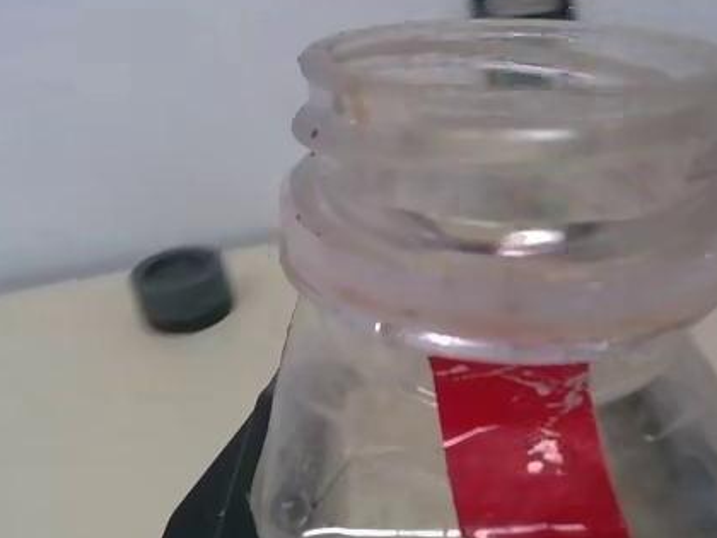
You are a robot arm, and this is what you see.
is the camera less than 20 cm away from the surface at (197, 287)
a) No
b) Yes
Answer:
a) No
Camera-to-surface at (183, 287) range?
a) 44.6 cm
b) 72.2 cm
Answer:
a) 44.6 cm
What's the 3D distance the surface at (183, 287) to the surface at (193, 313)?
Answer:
1.8 cm
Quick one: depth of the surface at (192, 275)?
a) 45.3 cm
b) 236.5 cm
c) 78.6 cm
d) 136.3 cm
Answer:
a) 45.3 cm
